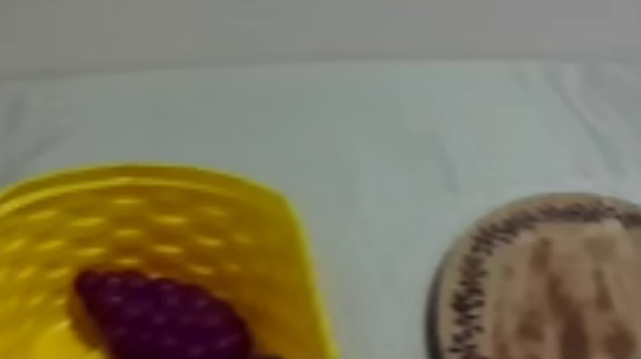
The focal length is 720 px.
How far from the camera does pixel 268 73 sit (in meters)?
0.703

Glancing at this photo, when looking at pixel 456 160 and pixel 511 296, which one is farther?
pixel 456 160

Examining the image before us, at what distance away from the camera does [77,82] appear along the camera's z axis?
0.670 metres

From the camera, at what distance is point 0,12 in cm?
61.7

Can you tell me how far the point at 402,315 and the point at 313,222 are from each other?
10.6 centimetres

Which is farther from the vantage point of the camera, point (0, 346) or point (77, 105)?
point (77, 105)

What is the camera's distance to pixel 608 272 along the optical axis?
20.31 inches

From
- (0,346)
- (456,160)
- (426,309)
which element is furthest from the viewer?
(456,160)

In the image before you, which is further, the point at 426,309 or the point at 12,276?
the point at 426,309

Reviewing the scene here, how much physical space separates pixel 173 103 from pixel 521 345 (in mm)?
377

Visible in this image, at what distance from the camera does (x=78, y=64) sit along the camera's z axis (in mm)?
671

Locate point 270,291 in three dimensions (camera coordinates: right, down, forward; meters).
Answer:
(-0.028, 0.064, 0.409)

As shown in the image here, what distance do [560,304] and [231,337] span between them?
9.46 inches

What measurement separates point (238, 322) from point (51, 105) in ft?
1.099

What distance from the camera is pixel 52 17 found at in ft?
2.079

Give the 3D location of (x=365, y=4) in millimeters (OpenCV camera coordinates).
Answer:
(46, -173, 700)

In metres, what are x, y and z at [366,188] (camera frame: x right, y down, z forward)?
(0.037, 0.007, 0.580)

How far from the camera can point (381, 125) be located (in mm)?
648

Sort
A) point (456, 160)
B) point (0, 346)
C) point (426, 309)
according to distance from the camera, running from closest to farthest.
1. point (0, 346)
2. point (426, 309)
3. point (456, 160)

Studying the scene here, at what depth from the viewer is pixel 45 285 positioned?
0.410 metres

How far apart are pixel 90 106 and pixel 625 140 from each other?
0.514 meters

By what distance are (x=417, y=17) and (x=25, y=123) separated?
39.9 centimetres

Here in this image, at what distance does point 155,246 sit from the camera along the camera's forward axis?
1.422 feet
